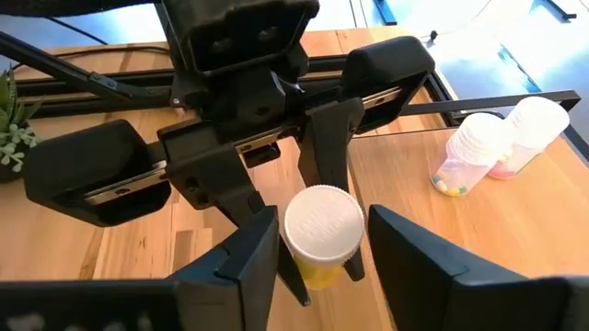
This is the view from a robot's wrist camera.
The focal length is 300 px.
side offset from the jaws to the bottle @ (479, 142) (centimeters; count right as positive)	10.5
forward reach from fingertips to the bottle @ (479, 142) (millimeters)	88
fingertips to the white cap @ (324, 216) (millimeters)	8
